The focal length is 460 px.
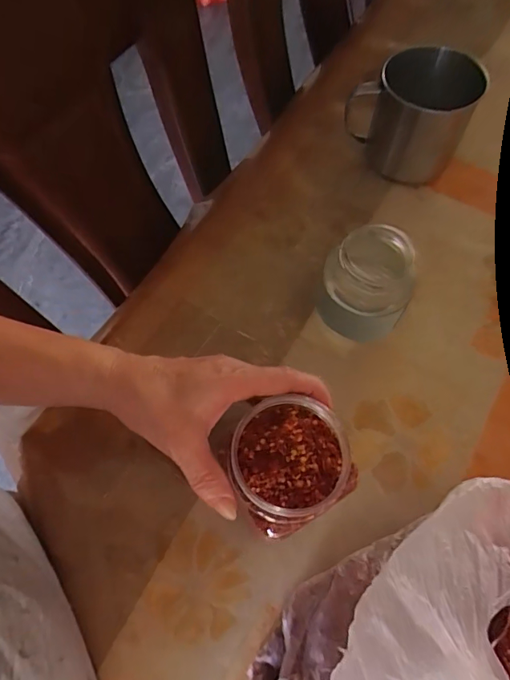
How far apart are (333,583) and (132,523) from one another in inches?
6.32

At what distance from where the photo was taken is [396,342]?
427 mm

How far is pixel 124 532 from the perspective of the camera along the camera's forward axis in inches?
14.12

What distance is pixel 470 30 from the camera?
2.291 ft

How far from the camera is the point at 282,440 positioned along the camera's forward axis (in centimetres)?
28.9

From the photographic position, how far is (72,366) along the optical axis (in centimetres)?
28.0

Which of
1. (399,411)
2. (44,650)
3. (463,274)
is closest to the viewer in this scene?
(44,650)

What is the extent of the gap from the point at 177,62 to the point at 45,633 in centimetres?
69.2

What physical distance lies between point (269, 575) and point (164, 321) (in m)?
0.238

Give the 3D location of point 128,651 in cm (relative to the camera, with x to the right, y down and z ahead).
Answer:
(-9.0, 22.2, 32.7)

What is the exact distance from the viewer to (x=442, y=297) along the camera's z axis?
1.479ft

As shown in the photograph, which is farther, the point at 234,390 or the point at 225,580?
the point at 225,580

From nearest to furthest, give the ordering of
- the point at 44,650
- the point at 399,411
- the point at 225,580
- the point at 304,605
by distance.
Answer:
the point at 44,650
the point at 304,605
the point at 225,580
the point at 399,411

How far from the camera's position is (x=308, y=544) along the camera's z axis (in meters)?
0.359

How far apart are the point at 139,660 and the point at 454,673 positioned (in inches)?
9.22

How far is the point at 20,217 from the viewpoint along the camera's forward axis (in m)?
1.371

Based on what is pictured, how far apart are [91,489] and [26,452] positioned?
0.226ft

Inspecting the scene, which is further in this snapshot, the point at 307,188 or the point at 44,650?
the point at 307,188

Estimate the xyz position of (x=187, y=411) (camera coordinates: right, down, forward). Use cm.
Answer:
(-4.1, 4.4, 27.9)

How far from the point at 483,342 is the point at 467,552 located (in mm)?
254

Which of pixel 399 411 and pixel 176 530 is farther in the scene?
pixel 399 411

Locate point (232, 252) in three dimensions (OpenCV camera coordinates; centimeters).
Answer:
(-2.4, -9.4, 49.0)

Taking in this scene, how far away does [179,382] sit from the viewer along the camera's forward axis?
11.18 inches
